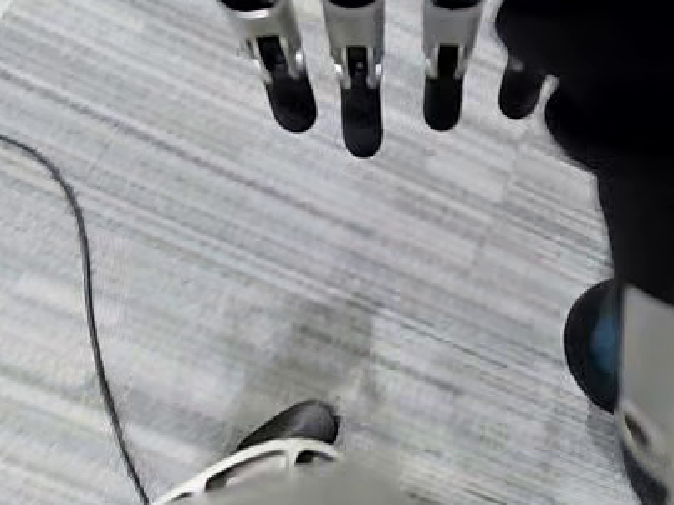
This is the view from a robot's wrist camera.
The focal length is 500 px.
further back: the spot at pixel x=107, y=102 or the spot at pixel x=671, y=392	the spot at pixel x=107, y=102
estimated 3D distance, the spot at pixel x=107, y=102 to the spot at pixel x=671, y=392	65.6cm
the spot at pixel x=407, y=265 distance from lens	59.4cm
the spot at pixel x=512, y=129 distance to camera	64.8cm
measured depth of the spot at pixel x=586, y=223	62.6cm
